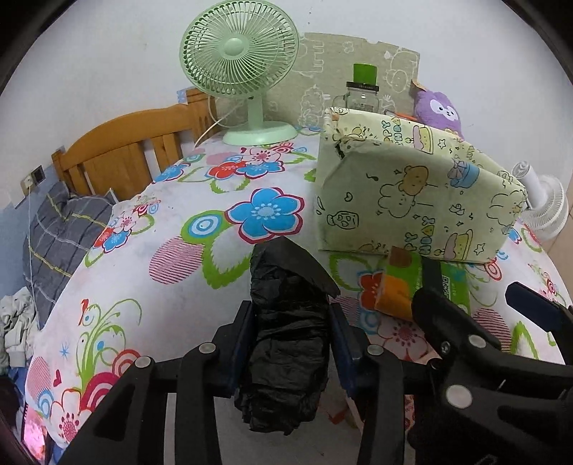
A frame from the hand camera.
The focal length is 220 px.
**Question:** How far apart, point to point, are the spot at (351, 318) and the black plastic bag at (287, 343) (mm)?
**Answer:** 68mm

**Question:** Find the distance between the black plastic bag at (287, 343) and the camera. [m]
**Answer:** 0.090m

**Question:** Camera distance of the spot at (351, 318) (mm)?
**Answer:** 142mm

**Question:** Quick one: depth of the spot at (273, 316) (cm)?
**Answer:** 10.2cm

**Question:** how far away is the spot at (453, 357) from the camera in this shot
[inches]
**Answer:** 2.0in

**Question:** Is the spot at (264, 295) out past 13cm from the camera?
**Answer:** no

